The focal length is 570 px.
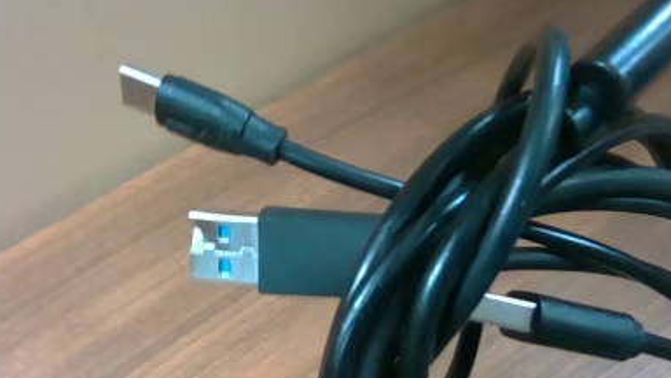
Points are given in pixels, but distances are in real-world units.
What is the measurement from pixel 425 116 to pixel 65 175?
1.294 ft

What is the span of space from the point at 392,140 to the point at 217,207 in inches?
7.81

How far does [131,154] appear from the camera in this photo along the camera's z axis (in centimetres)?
64.3

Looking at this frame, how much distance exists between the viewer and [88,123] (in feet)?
1.954

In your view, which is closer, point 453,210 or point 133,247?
point 453,210

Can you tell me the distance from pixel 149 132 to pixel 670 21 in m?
0.612

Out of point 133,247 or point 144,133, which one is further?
point 144,133

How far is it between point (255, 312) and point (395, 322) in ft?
1.384

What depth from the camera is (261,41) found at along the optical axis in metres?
0.673

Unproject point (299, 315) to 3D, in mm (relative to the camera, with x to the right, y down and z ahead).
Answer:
(-31, 108, 475)

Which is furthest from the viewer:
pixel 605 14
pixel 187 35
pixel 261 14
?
pixel 605 14

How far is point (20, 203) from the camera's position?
0.591 metres

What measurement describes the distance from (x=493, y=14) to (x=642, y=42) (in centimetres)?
72.8

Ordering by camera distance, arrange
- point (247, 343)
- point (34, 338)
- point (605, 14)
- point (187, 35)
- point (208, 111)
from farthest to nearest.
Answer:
1. point (605, 14)
2. point (187, 35)
3. point (34, 338)
4. point (247, 343)
5. point (208, 111)

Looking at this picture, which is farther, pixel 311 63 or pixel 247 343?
pixel 311 63

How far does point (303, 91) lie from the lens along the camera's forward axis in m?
0.708

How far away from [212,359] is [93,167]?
0.927 ft

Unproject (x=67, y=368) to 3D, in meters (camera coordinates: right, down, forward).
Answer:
(-0.229, 0.153, 0.474)

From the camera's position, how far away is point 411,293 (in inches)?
3.15

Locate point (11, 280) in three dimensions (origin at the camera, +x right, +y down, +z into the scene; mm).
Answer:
(-323, 92, 559)

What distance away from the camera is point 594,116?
3.45 inches

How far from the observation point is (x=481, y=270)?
78mm

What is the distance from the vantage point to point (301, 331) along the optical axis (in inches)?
18.25
